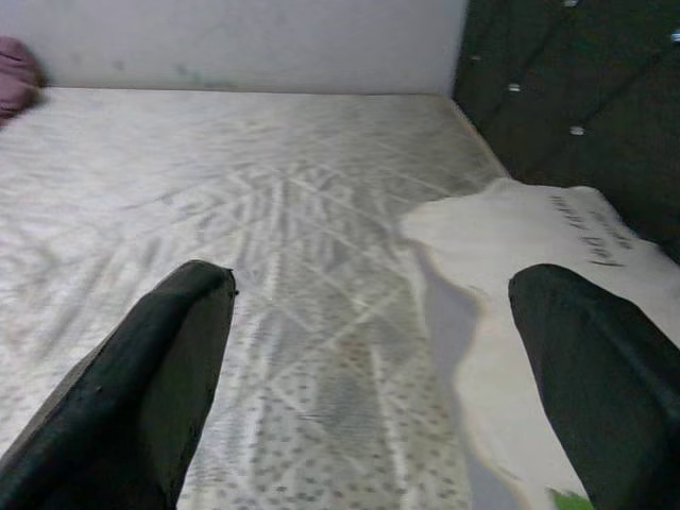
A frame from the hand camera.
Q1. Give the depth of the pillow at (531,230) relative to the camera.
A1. 20.2 inches

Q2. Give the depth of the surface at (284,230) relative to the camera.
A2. 30.0 inches

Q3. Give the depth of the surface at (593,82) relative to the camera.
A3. 26.3 inches

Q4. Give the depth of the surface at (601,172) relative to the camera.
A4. 25.6 inches

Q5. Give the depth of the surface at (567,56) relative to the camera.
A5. 28.7 inches

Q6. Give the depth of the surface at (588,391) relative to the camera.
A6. 3.0 inches

